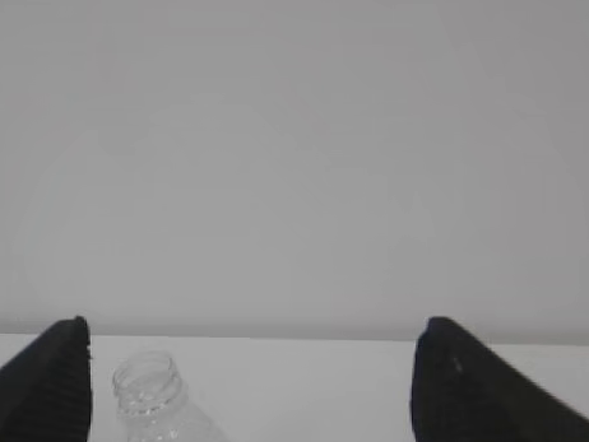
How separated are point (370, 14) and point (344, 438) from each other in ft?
0.981

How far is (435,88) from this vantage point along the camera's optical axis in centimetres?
45.3

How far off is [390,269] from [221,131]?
0.607 ft

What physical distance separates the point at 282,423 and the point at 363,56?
0.279 metres

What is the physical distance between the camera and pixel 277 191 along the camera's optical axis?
518mm

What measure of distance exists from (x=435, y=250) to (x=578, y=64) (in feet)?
0.568

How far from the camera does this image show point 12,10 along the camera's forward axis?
472 mm

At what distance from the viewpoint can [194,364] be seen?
0.566 meters

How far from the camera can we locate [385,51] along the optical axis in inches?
17.52

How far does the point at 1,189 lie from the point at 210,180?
0.668ft

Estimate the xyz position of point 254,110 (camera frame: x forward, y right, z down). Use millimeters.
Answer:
(482, -31, -86)

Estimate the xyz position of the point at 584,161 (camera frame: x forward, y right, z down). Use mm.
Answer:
(462, 205, -43)

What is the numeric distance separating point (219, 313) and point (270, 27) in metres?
0.276

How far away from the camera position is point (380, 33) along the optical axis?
1.440ft

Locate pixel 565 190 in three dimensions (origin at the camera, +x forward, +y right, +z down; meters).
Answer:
(0.476, 0.198, -0.023)

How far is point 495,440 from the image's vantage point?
0.290 ft

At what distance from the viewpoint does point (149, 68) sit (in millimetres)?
476

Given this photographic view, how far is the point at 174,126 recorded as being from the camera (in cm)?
49.9
